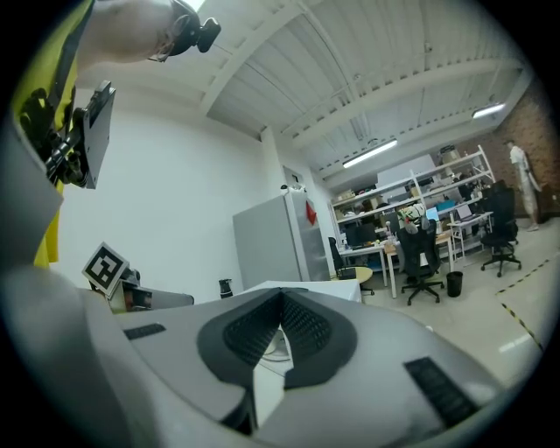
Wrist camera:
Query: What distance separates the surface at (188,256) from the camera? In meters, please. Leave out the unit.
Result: 0.800
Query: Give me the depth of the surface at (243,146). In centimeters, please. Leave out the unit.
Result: 151.6
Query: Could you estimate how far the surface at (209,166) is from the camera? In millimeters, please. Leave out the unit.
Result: 1103
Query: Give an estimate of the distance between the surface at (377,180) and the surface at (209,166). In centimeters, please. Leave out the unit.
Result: 449.5
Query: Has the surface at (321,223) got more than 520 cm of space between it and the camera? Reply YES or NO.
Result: NO.
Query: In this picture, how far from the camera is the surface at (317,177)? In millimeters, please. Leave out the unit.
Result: 3227
